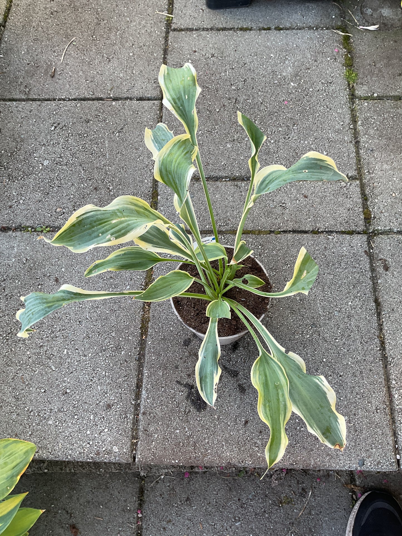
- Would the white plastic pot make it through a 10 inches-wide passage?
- Yep.
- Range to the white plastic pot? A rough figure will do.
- 33 inches from the camera.
